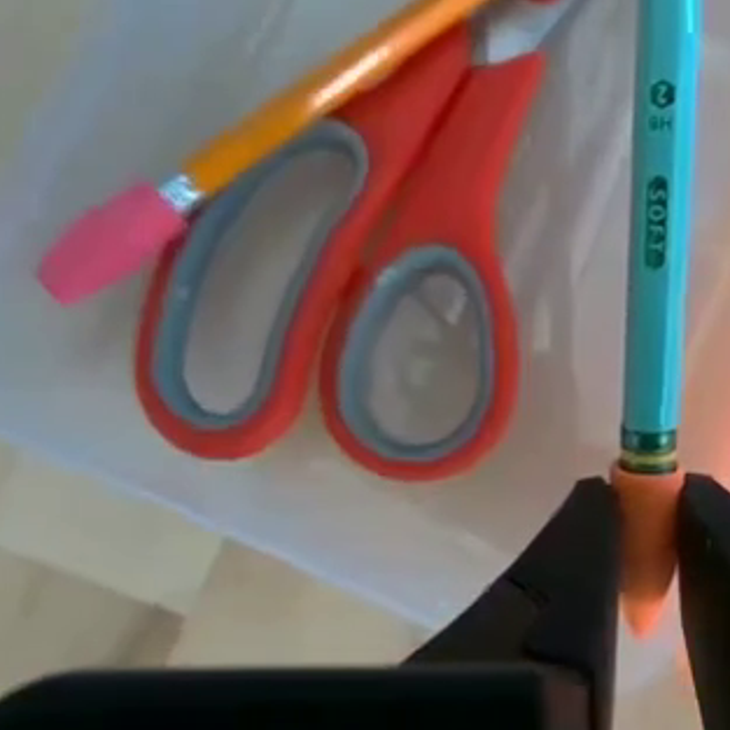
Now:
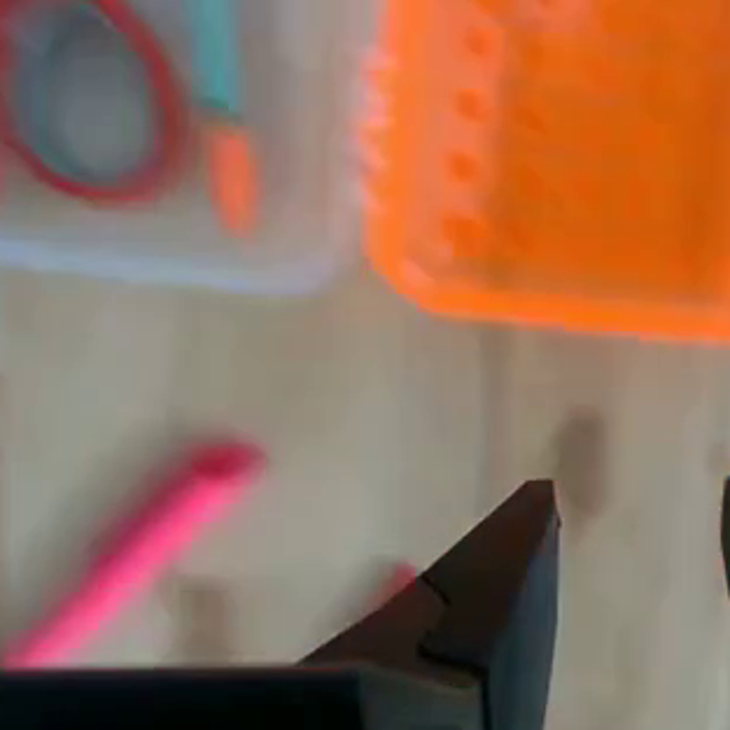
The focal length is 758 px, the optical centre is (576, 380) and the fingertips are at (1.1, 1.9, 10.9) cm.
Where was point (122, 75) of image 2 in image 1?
[469, 346]
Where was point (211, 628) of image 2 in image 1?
out of view
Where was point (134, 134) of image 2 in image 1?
[459, 412]
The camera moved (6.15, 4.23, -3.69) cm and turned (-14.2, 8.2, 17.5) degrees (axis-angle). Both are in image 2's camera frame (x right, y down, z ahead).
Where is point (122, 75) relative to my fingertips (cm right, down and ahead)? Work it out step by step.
Same point in image 1: (469, 346)
Lens distortion: small
Corrected for the turn = (469, 346) rotated by (14.2, -8.2, -17.5) degrees = (315, 204)
Parallax in x = 315 − 122 = 193 px
Pixels from centre = 315 − 576 = -261 px
Depth = (focal length × move right − pixels from centre × move ahead) / parallax = (758 × 6.15 − (-261) × (-3.69)) / 193 = (4661.7 − 963.09) / 193 = 3698.61 / 193 = 19.2 cm
Right of the camera ≈ -11.7 cm
Down from the camera ≈ -7.8 cm
From the fingertips = (right, down, depth) − fingertips = (-11.7, -7.8, 19.2) − (1.1, 1.9, 10.9) = (-12.8, -9.7, 8.3) cm
Between the fingers? no
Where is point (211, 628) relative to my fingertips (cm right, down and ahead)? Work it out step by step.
Same point in image 1: out of view, so can't triangulate
Estimated depth ≈ 21.4 cm
Right of the camera = (x − centre x) × depth / focal length = (211 − 576) × 21.4 / 758 = -10.3 cm
Down from the camera = (y − centre y) × depth / focal length = (628 − 380) × 21.4 / 758 = 7.0 cm
From the fingertips = (right, down, depth) − fingertips = (-10.3, 7.0, 21.4) − (1.1, 1.9, 10.9) = (-11.4, 5.1, 10.5) cm
Between the fingers? no
